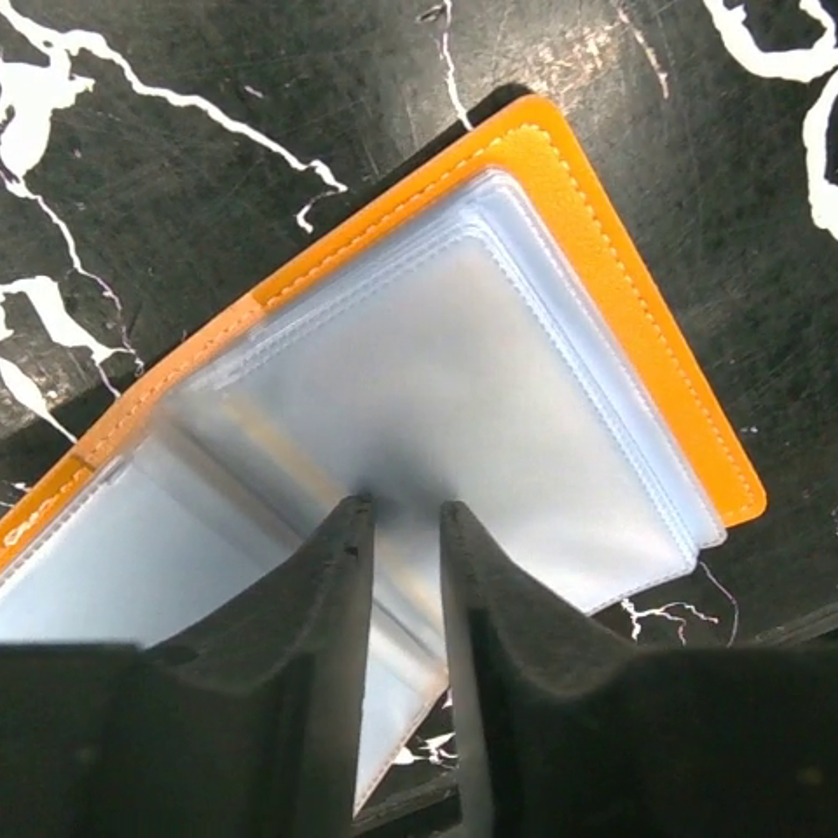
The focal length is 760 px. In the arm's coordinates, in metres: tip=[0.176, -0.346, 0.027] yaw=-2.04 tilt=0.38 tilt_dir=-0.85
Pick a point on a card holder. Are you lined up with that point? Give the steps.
Card holder: at (451, 365)
Spot straight below the gripper: (402, 515)
Gap right in the picture ≈ 0.009 m
Gap up in the picture ≈ 0.034 m
Picture right, in the arm's axes = (cos(yaw), sin(yaw)) = (cos(-2.04), sin(-2.04)) = (-0.452, -0.892)
Picture up, in the arm's axes = (-sin(yaw), cos(yaw)) = (0.892, -0.452)
Move = gap right * picture right + gap up * picture up = 0.009 * (-0.452, -0.892) + 0.034 * (0.892, -0.452) = (0.026, -0.023) m
New position = tip + move = (0.176, -0.346) + (0.026, -0.023) = (0.202, -0.369) m
Distance to move = sqrt(0.026^2 + (-0.023)^2) = 0.035 m
Lined up (within 0.02 m)? 0.035 >= 0.02, so no
